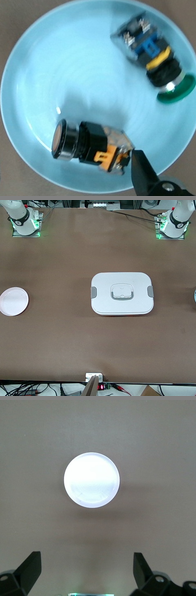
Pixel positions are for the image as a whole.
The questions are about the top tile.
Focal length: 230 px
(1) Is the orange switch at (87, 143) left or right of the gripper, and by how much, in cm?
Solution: Right 1.6cm
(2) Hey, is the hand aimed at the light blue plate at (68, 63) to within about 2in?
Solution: No
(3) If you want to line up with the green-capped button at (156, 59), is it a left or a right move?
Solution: Right
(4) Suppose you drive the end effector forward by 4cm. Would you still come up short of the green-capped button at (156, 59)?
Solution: No
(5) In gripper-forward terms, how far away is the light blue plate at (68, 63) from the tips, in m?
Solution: 0.057m
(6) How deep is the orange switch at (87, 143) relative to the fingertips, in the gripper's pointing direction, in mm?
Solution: 31mm
